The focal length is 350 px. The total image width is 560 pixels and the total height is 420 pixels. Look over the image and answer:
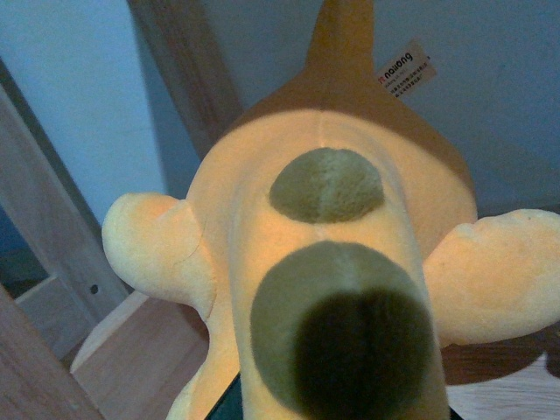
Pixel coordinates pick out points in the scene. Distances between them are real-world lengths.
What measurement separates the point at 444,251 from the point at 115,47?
38.5 centimetres

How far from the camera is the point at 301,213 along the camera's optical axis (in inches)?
2.70

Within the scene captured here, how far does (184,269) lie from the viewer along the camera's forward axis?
125mm

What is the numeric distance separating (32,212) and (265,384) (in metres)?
0.453

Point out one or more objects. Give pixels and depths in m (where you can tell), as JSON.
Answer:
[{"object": "small white sewn label", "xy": [404, 66]}, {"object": "soft yellow-orange plush animal", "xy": [332, 262], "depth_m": 0.066}]

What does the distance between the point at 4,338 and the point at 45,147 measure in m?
0.365

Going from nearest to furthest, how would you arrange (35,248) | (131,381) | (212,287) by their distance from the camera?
(212,287) < (131,381) < (35,248)

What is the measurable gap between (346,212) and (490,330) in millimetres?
74

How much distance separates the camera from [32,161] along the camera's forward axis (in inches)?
16.41

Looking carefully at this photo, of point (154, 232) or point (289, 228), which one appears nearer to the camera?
point (289, 228)

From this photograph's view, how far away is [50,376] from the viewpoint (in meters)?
0.156

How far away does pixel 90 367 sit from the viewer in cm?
17.3

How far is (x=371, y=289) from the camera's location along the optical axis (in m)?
0.065

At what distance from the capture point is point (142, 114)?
1.283 ft

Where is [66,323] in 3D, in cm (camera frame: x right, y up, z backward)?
(-25.9, -13.3, -41.9)

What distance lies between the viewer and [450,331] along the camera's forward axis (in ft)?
0.359

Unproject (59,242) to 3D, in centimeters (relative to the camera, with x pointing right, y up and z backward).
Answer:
(-27.3, -3.6, -42.8)

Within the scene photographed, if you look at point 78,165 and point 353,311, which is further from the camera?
point 78,165
